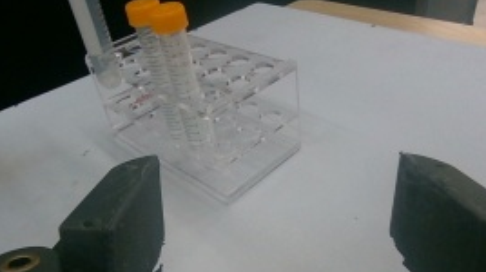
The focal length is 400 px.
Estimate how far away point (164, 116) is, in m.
0.280
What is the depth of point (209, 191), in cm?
28.6
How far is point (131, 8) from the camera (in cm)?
23.1
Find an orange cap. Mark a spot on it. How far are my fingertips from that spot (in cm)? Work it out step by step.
Where the fingertips would meet: pixel (281, 209), depth: about 11.2 cm
Orange cap: pixel (169, 15), depth: about 21.7 cm
Ahead = object depth - fingertip depth = 21.7 - 11.2 = 10.5 cm
Right of the fingertips: about -5.3 cm
Down from the fingertips: about -10.1 cm
Total distance = sqrt(ahead^2 + right^2 + down^2) = sqrt(10.5^2 + (-5.3)^2 + (-10.1)^2) = 15.5 cm
